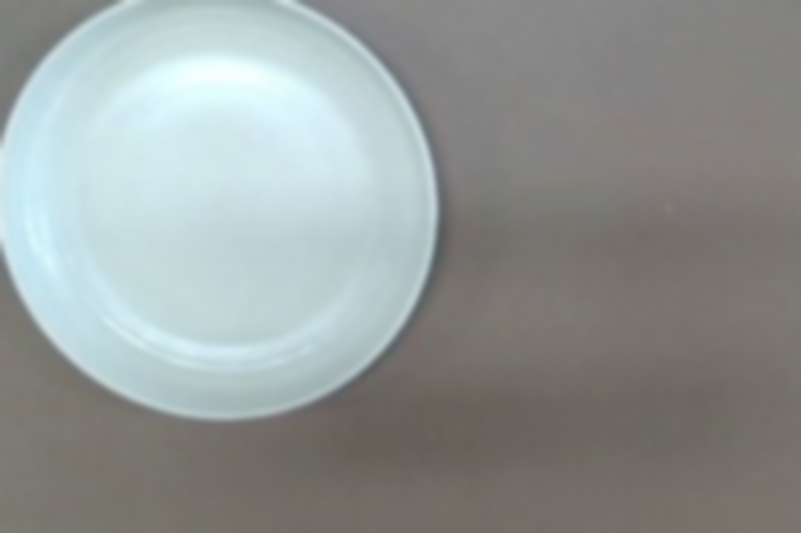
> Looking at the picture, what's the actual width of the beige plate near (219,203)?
around 20.0 centimeters
